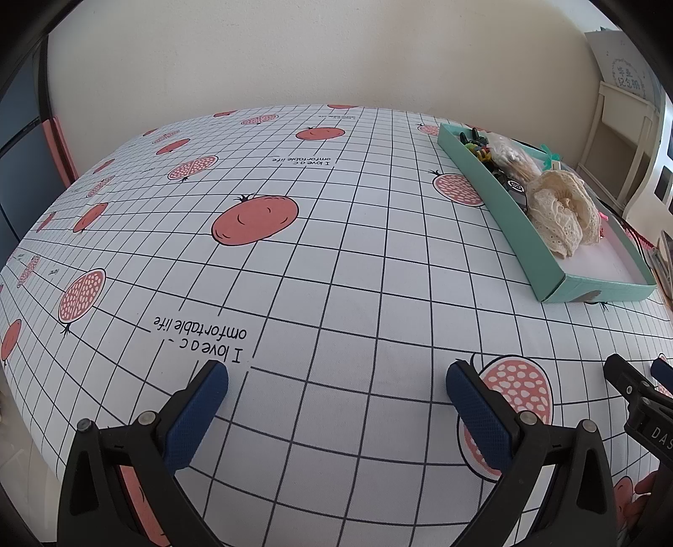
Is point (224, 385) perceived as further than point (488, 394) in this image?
Yes

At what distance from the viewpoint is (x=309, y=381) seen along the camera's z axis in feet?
0.374

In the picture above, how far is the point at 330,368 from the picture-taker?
11.8cm

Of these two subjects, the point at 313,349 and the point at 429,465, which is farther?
the point at 313,349

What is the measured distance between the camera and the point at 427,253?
16.6cm

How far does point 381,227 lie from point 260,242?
0.087 metres

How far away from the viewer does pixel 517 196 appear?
0.176 m

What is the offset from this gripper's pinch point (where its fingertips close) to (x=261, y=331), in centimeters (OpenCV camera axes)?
(-3.8, -1.3, 0.0)

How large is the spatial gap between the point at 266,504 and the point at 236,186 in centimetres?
25.6

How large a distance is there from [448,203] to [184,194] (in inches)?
10.42

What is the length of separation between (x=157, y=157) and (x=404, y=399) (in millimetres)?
509

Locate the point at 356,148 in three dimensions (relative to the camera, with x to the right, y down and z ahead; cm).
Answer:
(2.6, -17.4, 28.4)

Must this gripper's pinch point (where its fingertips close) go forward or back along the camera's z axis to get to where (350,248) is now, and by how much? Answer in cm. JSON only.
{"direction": "forward", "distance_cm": 3.8}

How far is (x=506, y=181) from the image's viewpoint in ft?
0.614

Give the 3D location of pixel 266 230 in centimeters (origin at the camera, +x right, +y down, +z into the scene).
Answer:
(-5.0, -4.3, 18.2)

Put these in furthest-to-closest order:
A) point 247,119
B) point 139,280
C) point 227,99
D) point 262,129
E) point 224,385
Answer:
point 227,99
point 247,119
point 262,129
point 139,280
point 224,385

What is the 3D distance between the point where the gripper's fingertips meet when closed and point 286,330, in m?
0.028

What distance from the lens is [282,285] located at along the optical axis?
150mm

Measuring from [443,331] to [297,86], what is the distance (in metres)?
0.660

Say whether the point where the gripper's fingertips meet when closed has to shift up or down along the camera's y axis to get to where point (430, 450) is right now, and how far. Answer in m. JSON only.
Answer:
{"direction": "down", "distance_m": 0.036}

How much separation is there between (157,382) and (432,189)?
265 millimetres

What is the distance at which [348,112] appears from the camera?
16.33 inches

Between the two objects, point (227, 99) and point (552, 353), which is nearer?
point (552, 353)

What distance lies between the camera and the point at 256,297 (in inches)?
5.68

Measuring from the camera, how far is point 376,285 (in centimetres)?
14.9

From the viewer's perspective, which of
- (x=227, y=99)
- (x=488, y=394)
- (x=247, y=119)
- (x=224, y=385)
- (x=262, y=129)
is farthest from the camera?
(x=227, y=99)

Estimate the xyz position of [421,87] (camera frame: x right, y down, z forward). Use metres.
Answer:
(0.201, -0.469, 0.440)
